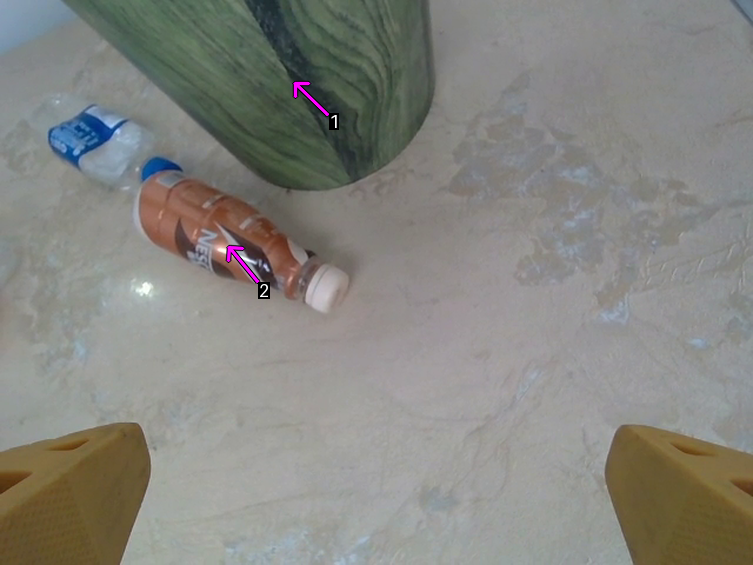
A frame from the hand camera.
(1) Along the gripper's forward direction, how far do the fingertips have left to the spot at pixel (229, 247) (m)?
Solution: 0.222
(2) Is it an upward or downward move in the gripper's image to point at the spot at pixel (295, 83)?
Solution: up
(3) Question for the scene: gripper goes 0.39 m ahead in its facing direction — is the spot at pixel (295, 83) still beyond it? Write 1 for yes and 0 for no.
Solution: 0
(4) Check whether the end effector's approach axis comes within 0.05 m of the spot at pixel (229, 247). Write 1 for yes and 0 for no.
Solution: 0
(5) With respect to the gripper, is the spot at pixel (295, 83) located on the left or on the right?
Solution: left
